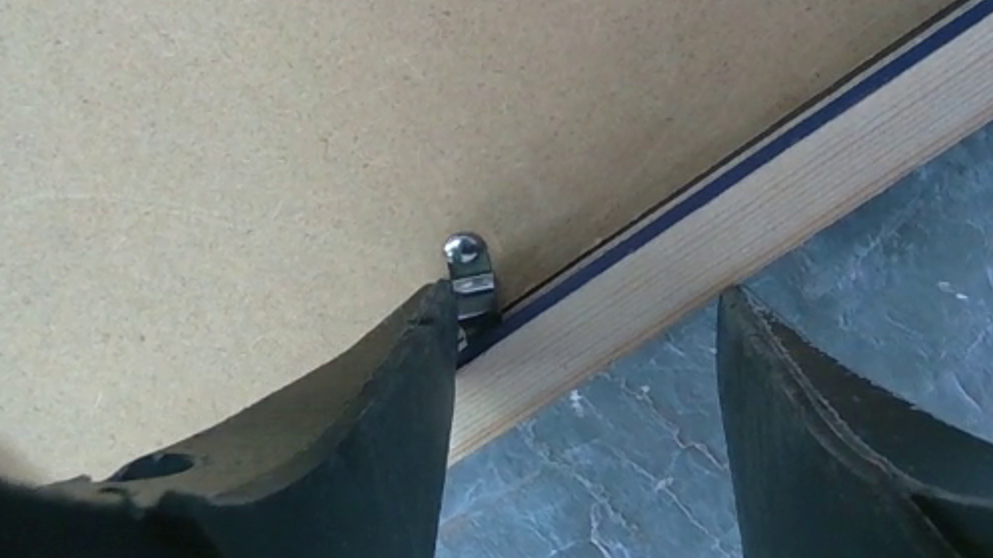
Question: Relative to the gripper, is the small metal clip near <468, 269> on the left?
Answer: yes

